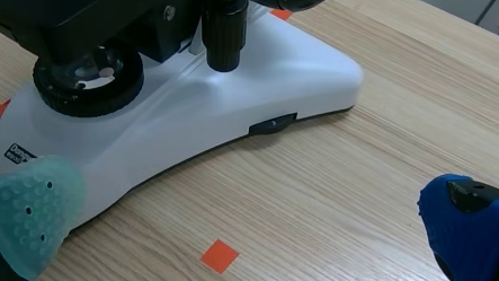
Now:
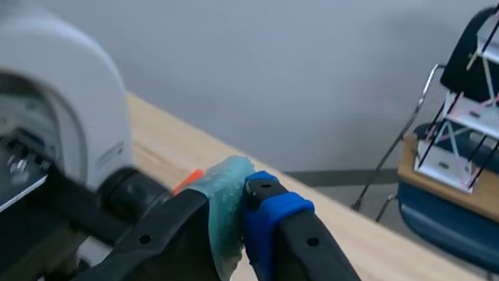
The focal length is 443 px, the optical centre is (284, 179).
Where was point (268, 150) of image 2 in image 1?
hidden
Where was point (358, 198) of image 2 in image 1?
hidden
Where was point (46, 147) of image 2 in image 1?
out of view
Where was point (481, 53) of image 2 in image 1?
out of view
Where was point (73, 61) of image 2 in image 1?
out of view
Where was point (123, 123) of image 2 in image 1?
out of view
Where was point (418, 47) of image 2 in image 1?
out of view
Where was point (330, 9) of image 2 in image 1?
out of view
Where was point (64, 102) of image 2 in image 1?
out of view
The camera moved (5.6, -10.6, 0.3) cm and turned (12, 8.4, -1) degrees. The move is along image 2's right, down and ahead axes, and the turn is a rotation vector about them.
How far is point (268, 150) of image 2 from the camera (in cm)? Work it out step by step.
Same point in image 1: hidden, so can't triangulate
Depth by eye: about 157.3 cm
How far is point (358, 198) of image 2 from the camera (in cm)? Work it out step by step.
Same point in image 1: hidden, so can't triangulate
Depth by eye: about 174.4 cm
